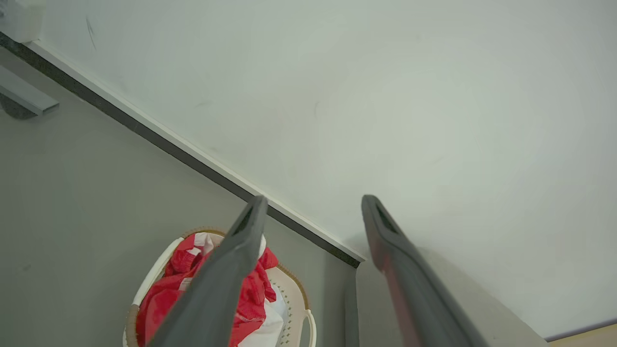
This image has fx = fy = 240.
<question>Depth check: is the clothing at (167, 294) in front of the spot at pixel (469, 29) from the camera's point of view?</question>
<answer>yes</answer>
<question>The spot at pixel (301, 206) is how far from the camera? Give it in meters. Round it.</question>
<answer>In camera coordinates, the spot at pixel (301, 206) has a depth of 0.76 m.</answer>
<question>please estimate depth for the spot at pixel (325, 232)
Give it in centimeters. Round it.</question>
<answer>Seen from the camera, the spot at pixel (325, 232) lies at a depth of 83 cm.</answer>
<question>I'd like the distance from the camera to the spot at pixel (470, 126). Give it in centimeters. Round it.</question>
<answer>Looking through the camera, the spot at pixel (470, 126) is about 56 cm away.</answer>
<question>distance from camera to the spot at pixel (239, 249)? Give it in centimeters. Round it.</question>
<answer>In this image, the depth of the spot at pixel (239, 249) is roughly 8 cm.</answer>
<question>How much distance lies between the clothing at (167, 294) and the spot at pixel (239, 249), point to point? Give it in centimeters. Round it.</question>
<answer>Measured point to point, the clothing at (167, 294) and the spot at pixel (239, 249) are 38 cm apart.</answer>
